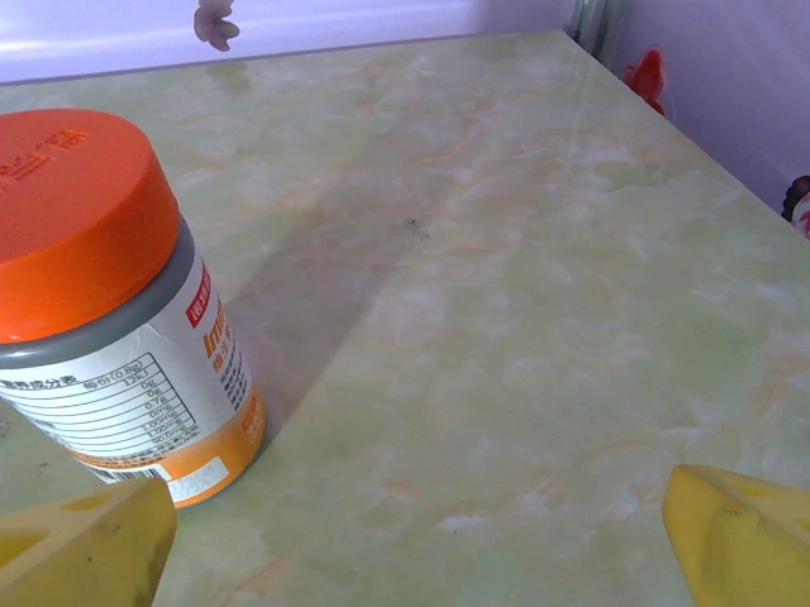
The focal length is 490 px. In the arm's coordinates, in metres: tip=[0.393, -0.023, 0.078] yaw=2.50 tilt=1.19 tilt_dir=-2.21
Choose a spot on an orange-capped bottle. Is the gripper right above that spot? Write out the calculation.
Orange-capped bottle: at (101, 291)
Going straight down, the gripper lands at: (418, 590)
Offset right in the picture: about -0.058 m
Offset up in the picture: about 0.026 m
Picture right, in the arm's axes = (cos(yaw), sin(yaw)) = (cos(2.50), sin(2.50)) = (-0.801, 0.598)
Picture up, in the arm's axes = (-sin(yaw), cos(yaw)) = (-0.598, -0.801)
Move = offset right * picture right + offset up * picture up = -0.058 * (-0.801, 0.598) + 0.026 * (-0.598, -0.801) = (0.031, -0.056) m
Target = tip + move = (0.393, -0.023) + (0.031, -0.056) = (0.424, -0.079) m
Distance to move = sqrt(0.031^2 + (-0.056)^2) = 0.064 m
Lined up (within 0.02 m)? 0.064 >= 0.02, so no
